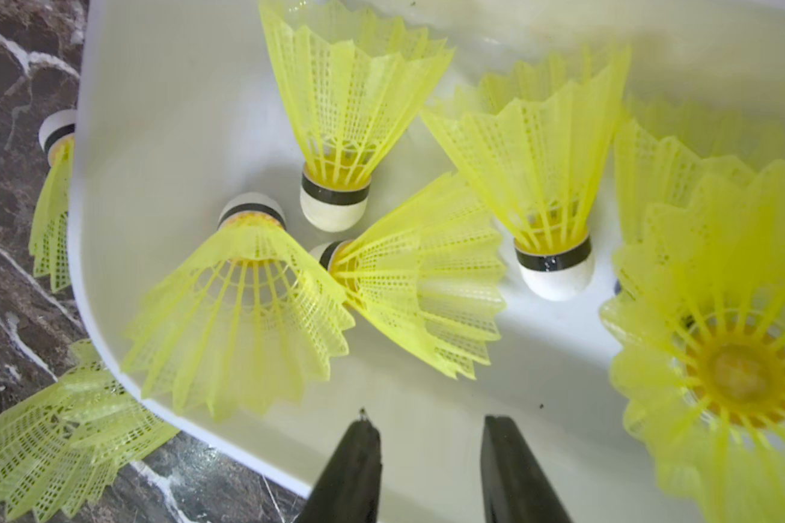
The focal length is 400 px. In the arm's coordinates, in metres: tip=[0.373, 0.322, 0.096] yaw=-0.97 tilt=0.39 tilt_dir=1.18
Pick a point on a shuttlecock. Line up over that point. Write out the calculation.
Shuttlecock: pixel (359, 70)
Spot straight below the gripper: (463, 347)
Gap right in the image ≈ -0.034 m
Gap up in the image ≈ 0.086 m
Image right, in the arm's axes = (cos(yaw), sin(yaw)) = (cos(-0.97), sin(-0.97)) = (0.565, -0.825)
Image up, in the arm's axes = (-sin(yaw), cos(yaw)) = (0.825, 0.565)
Move = gap right × image right + gap up × image up = -0.034 × (0.565, -0.825) + 0.086 × (0.825, 0.565) = (0.052, 0.077) m
New position = tip + move = (0.373, 0.322) + (0.052, 0.077) = (0.425, 0.399) m
Length of the move = √(0.052² + 0.077²) = 0.093 m
Lined up before the move (within 0.02 m)? 0.093 ≥ 0.02, so no
